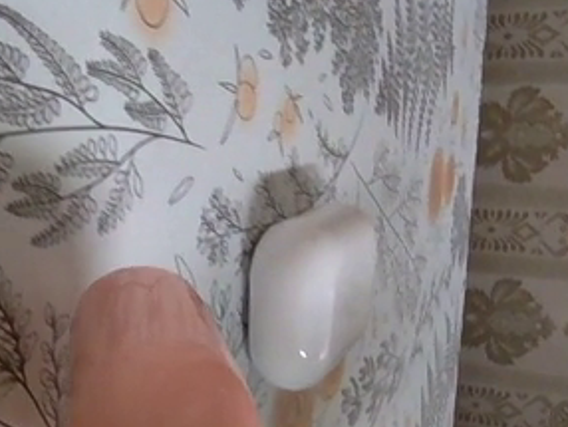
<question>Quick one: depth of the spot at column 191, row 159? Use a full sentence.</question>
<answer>Along the camera's viewing axis, the spot at column 191, row 159 is 0.165 metres out.</answer>
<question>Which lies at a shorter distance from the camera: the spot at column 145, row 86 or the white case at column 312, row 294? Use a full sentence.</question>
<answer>Depth-wise, of the spot at column 145, row 86 and the white case at column 312, row 294, the nearer is the spot at column 145, row 86.</answer>
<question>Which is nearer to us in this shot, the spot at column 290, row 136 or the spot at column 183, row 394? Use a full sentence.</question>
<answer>Measured from the camera, the closer of the spot at column 290, row 136 and the spot at column 183, row 394 is the spot at column 183, row 394.</answer>
